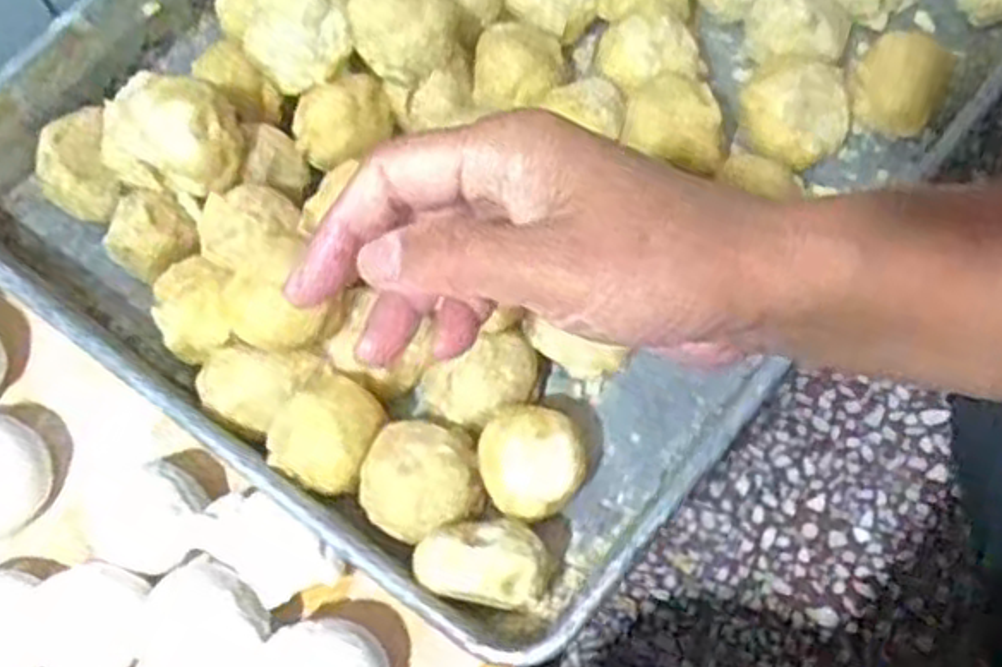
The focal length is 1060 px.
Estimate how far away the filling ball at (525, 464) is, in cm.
46.9
